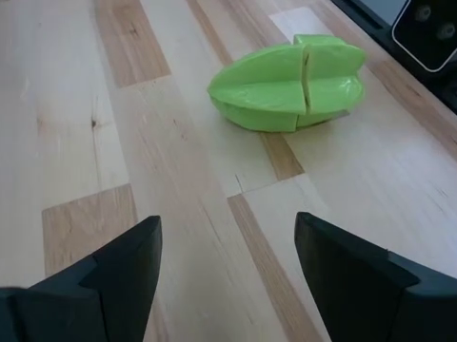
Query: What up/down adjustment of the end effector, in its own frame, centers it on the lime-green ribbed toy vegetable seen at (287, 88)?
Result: up 4.3 cm
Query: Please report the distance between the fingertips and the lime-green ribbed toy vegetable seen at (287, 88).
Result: 8.4 cm
